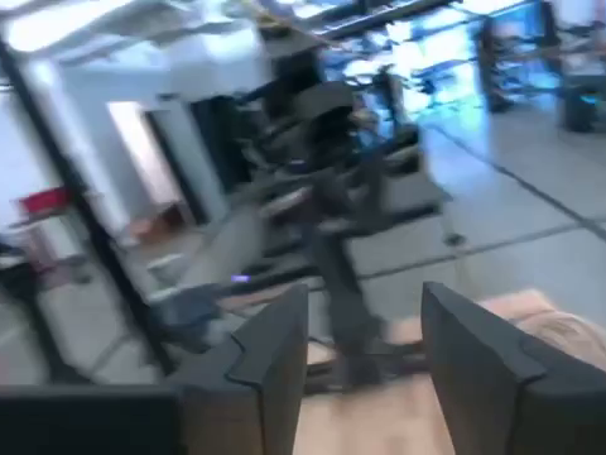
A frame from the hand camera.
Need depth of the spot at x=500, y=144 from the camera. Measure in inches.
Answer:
158.8
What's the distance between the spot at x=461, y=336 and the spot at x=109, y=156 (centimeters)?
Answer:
401.1
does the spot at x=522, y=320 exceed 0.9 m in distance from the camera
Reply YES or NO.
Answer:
NO.
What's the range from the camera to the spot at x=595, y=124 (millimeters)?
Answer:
3562
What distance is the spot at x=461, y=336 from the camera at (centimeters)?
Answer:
7.9
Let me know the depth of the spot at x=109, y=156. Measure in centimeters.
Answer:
365.5
